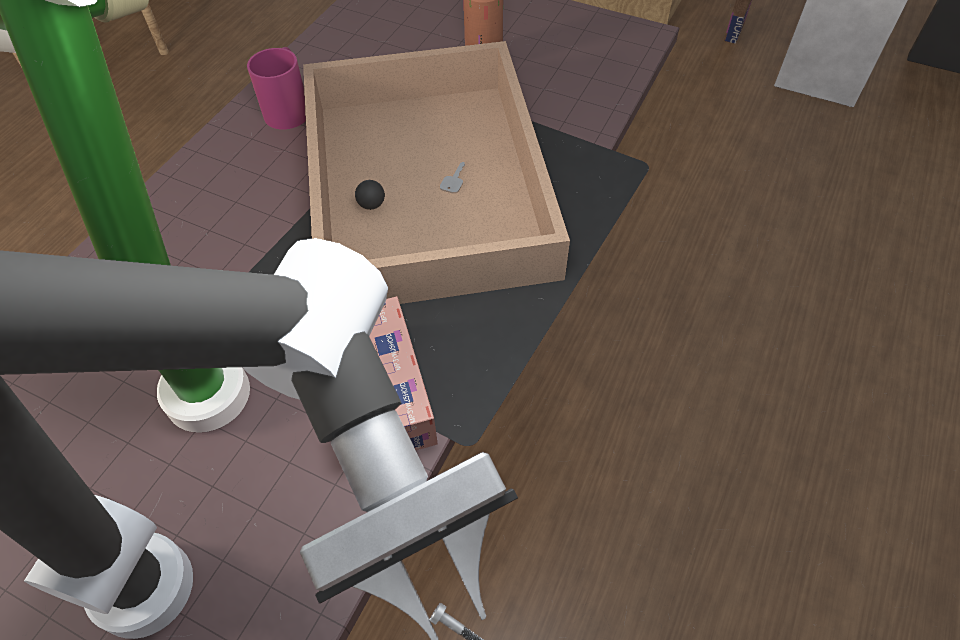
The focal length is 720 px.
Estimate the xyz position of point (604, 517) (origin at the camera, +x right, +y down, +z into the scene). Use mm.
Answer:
(247, 391, 1428)

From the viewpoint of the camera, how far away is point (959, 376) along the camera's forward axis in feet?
5.25

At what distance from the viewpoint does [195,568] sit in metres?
0.71

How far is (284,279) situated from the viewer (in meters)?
0.41

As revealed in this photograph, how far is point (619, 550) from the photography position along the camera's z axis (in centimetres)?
139.0

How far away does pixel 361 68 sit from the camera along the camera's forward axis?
1.05 m

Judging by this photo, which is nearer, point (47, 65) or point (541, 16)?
point (47, 65)

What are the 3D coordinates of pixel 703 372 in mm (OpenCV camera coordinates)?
(501, 118, 1615)

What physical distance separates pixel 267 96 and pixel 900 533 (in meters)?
1.39

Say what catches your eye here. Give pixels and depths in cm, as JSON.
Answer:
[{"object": "ball", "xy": [369, 194], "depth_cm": 95.0}, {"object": "key", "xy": [453, 181], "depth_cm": 100.5}]

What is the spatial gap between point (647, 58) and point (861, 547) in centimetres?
100.2

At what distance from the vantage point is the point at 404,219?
3.180 ft

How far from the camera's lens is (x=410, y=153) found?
104.3cm

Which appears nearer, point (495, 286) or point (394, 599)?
point (394, 599)

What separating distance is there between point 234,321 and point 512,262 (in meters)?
0.52

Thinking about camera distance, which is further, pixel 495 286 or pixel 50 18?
pixel 495 286

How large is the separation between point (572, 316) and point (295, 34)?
4.631 feet

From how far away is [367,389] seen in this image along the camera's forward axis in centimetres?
41.7
